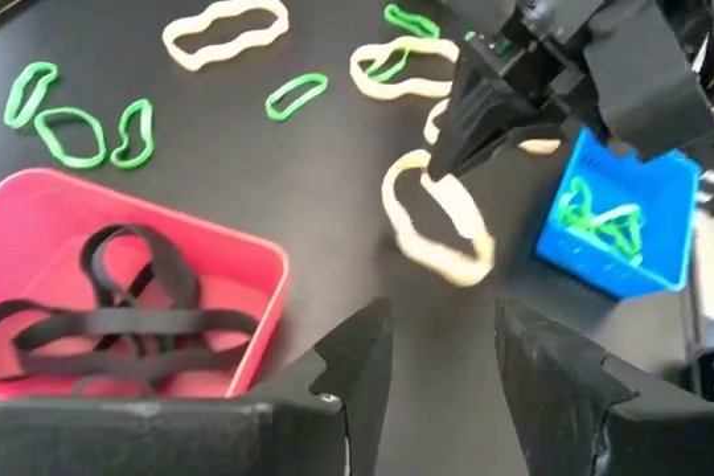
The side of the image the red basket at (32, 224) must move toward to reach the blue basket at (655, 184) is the right.
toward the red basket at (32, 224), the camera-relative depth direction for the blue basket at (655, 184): closer
